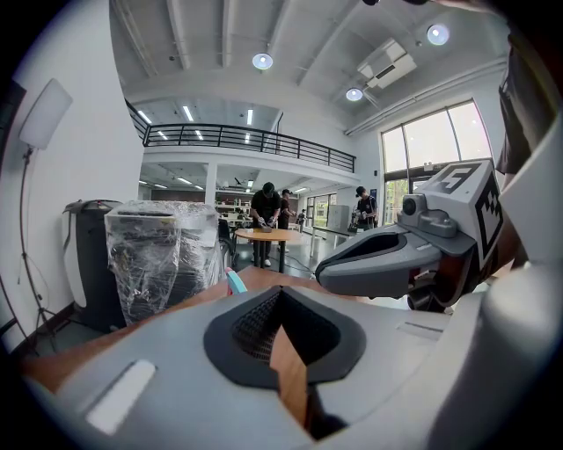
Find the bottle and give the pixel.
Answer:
(236, 282)

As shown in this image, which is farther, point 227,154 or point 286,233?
point 227,154

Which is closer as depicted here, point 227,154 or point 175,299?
point 175,299

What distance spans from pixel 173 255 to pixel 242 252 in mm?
2881

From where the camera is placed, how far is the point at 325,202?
5.404 meters

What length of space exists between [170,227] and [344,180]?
4934mm

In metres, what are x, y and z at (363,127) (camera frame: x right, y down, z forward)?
(2.852, -3.238, 3.572)

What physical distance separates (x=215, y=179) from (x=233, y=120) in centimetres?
226.7

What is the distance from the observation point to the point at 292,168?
380.4 cm

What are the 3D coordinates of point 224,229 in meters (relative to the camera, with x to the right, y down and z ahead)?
(-0.676, 0.108, 1.536)

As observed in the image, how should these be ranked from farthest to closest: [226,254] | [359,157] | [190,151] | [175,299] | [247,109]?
1. [359,157]
2. [247,109]
3. [190,151]
4. [226,254]
5. [175,299]

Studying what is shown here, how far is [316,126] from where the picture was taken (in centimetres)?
394.3

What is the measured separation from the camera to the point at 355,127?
3.733m

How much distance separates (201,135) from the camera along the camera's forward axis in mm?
3212

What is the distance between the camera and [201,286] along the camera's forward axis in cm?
53.5

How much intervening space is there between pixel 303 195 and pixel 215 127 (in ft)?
14.234

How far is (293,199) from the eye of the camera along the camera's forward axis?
5.829m

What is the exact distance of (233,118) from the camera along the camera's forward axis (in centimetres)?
365.5
